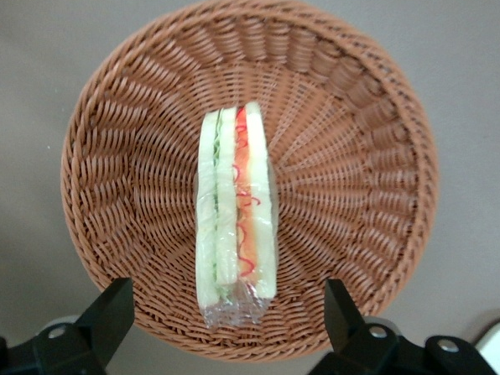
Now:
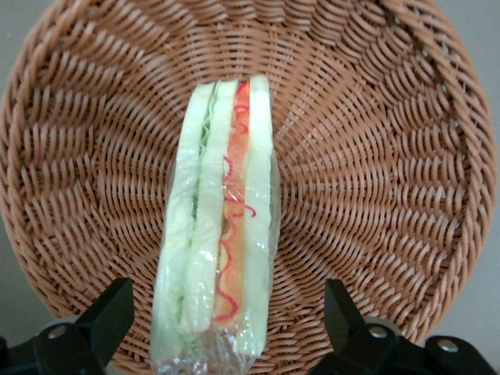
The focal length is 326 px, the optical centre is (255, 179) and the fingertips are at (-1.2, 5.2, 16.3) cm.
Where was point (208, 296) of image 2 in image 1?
[234, 258]
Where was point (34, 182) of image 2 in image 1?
[89, 200]
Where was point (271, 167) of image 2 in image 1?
[267, 168]
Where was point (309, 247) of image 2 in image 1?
[306, 229]
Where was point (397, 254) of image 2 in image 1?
[376, 228]
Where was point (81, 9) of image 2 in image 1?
[119, 70]
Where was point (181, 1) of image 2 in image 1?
[188, 53]
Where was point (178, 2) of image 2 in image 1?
[186, 55]
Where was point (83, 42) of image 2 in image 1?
[119, 92]
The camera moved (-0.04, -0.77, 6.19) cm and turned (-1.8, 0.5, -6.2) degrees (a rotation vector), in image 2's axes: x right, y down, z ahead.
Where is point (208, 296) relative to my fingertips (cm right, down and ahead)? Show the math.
Match in image 1: (234, 258)
Lens distortion: small
Corrected for the turn = (234, 258) rotated by (1.8, -0.5, 6.2) degrees = (223, 244)
Disparity in y = 244 - 296 = -52 px
Pixels from centre = 244 - 179 = 65 px
Depth = (focal length * move down - pixels from centre * move ahead) / disparity = (326 * (-0.77) - 65 * 6.19) / (-52) = (-251.02 - 402.35) / (-52) = -653.37 / (-52) = 12.6 cm
Right of the camera = (x - centre x) * depth / focal length = (208 - 255) * 12.6 / 326 = -1.8 cm
Down from the camera = (y - centre y) * depth / focal length = (296 - 179) * 12.6 / 326 = 4.5 cm
From the fingertips = (right, down, depth) - fingertips = (-1.8, 4.5, 12.6) - (-1.2, 5.2, 16.3) = (-0.6, -0.7, -3.7) cm
Between the fingers? maybe
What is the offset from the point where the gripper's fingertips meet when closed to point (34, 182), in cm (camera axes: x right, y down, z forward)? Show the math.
Match in image 1: (89, 200)
Lens distortion: small
Corrected for the turn = (89, 200) rotated by (1.8, -0.5, 6.2) degrees = (85, 172)
Disparity in x = 85 - 34 = 51 px
Pixels from centre = 85 - 255 = -170 px
Depth = (focal length * move right - pixels from centre * move ahead) / disparity = (326 * (-0.04) - (-170) * 6.19) / 51 = (-13.04 - (-1052.3)) / 51 = 1039.26 / 51 = 20.4 cm
Right of the camera = (x - centre x) * depth / focal length = (34 - 255) * 20.4 / 326 = -13.8 cm
Down from the camera = (y - centre y) * depth / focal length = (182 - 179) * 20.4 / 326 = 0.2 cm
From the fingertips = (right, down, depth) - fingertips = (-13.8, 0.2, 20.4) - (-1.2, 5.2, 16.3) = (-12.6, -5.0, 4.1) cm
Between the fingers? no
